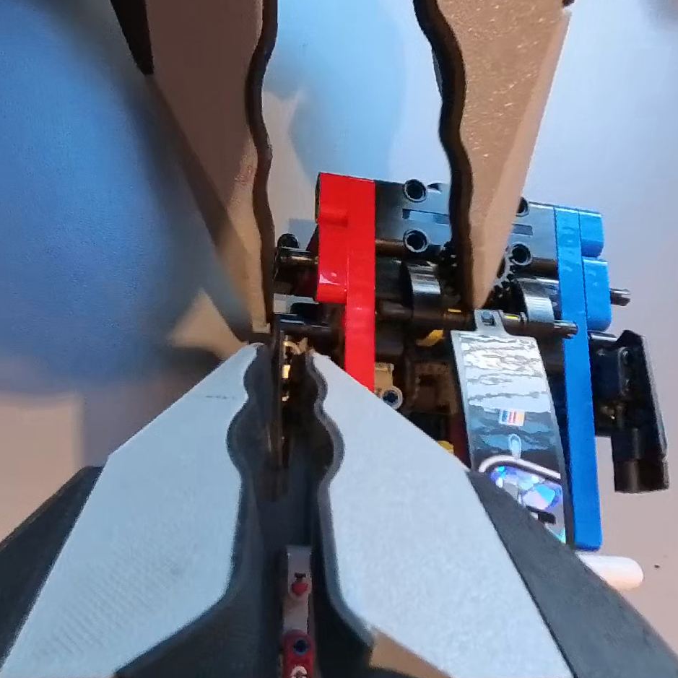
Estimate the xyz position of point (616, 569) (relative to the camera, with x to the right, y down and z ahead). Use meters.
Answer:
(0.066, 0.056, 0.140)

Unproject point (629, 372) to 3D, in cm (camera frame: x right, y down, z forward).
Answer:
(7.9, 1.1, 16.8)

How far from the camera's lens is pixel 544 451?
0.139m

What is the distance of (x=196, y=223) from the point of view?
0.689 ft

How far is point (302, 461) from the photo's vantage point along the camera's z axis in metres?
0.154

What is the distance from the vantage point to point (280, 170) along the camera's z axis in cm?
22.5

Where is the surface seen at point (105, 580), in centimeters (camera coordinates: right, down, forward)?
(-3.0, 3.2, 7.0)

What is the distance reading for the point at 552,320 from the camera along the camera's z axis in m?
0.165

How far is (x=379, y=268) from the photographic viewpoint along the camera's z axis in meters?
0.169

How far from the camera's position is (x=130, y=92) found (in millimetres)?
220

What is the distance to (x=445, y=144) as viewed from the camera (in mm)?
143

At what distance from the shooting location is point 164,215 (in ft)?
0.682
